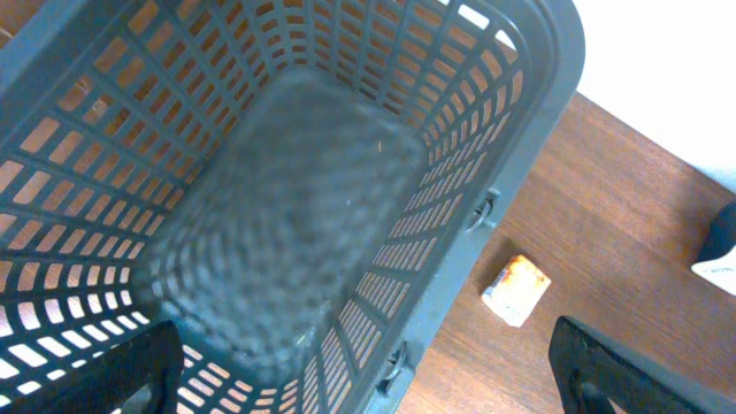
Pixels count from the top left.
To bring the tool in line with the grey basket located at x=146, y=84, nudge it left.
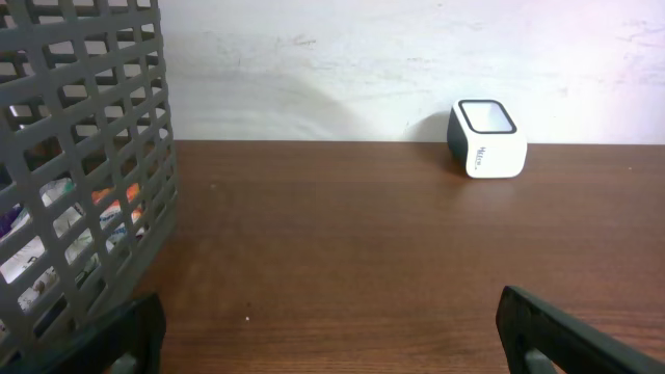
To bring the tool in line with the grey basket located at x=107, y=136, nudge it left.
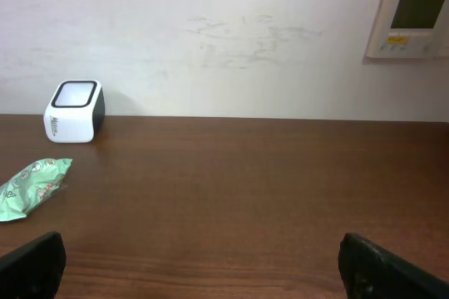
To bring the tool in line with the yellow-green packet, nudge it left.
